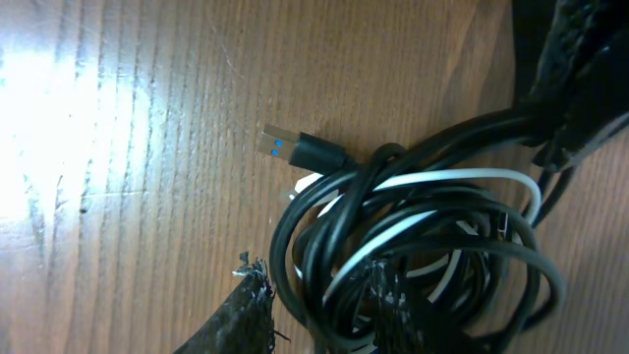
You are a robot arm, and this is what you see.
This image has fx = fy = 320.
Input: Find the depth of point (560,138). [meters]
Output: 0.093 metres
Input: Need depth of point (178,264) from the camera. [meters]
Output: 0.149 metres
Input: How far is point (348,285) from where the picture was taken? [meters]
Output: 0.121 metres
Input: Please report the distance between the lens and point (30,29). [meters]
Output: 0.129 metres
Input: What's the distance from my viewpoint to point (139,223)? [meters]
Output: 0.144 metres
